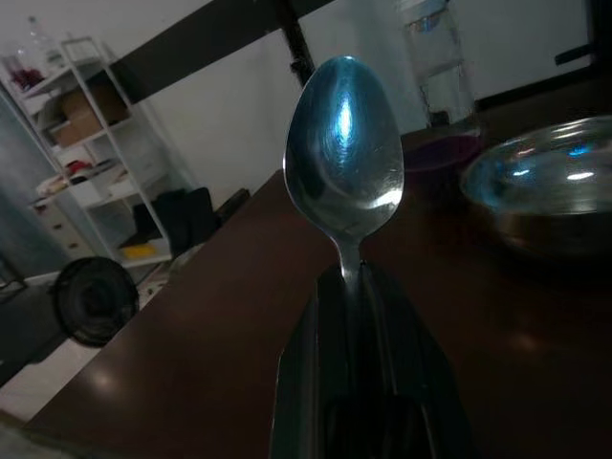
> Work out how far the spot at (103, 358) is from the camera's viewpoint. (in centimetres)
49.6 cm.
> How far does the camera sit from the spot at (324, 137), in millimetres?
126 mm.
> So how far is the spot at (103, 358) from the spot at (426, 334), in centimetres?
52.5 cm.
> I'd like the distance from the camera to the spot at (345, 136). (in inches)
4.9 in.
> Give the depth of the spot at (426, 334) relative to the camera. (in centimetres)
7.9 cm.
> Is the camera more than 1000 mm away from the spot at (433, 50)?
Nope.
